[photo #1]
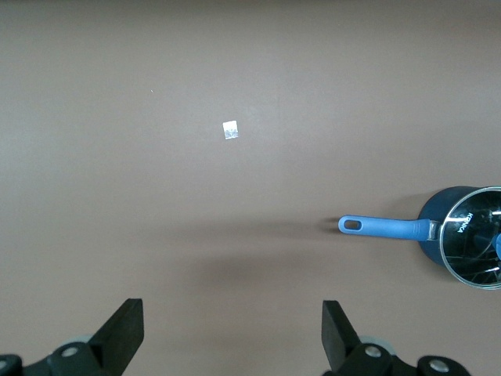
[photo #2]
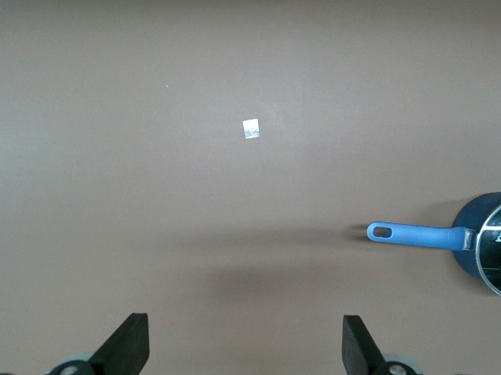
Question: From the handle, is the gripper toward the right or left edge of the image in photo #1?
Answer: left

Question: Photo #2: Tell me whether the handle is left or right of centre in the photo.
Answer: right

